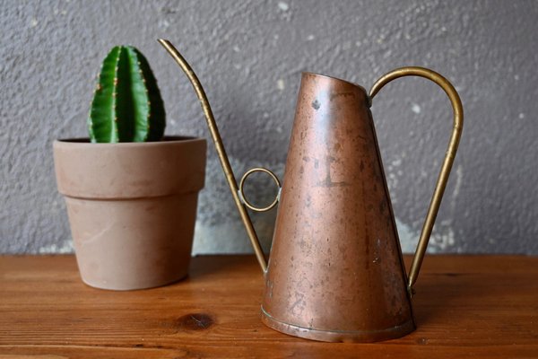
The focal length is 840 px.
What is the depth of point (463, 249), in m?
0.840
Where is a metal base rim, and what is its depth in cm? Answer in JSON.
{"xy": [337, 334], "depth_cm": 59.5}
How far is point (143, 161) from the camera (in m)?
0.699
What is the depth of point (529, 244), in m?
0.837
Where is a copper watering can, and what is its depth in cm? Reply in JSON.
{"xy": [336, 217], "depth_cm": 59.6}
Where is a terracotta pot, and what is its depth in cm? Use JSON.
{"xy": [132, 207], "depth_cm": 70.7}
